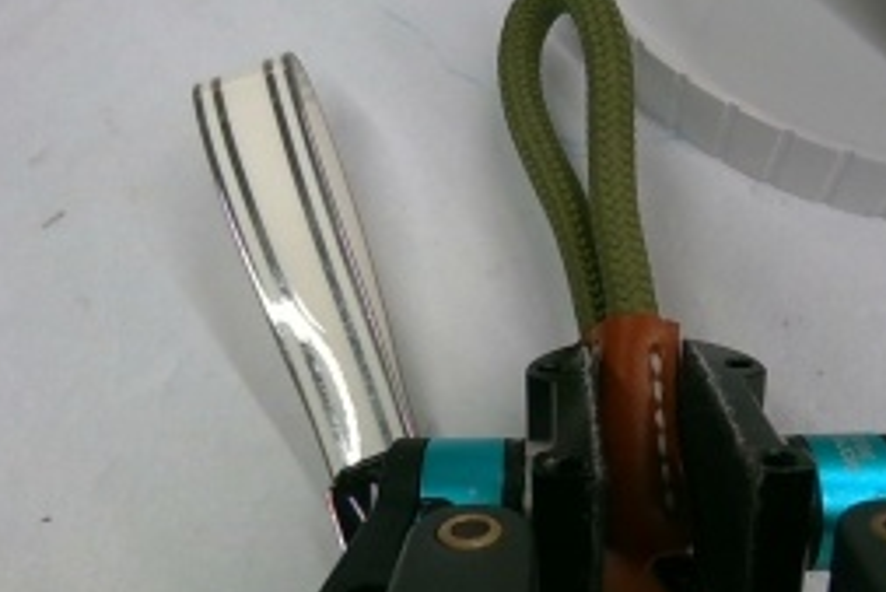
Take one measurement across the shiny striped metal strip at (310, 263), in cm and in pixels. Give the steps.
Actual size ≈ 1.8 cm
Edge pixels: (253, 282), (362, 246)
Size in the image = √((362 - 253)² + (282 - 246)²) = 115 px
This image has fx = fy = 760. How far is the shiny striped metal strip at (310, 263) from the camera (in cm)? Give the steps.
Depth = focal length × actual size / size in the image = 760 × 1.8 / 115 = 11.9 cm
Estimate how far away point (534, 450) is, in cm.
8.9
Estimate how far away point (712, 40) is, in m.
0.130
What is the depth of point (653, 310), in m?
0.098
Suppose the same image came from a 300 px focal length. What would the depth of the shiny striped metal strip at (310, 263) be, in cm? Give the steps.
Depth = focal length × actual size / size in the image = 300 × 1.8 / 115 = 4.7 cm
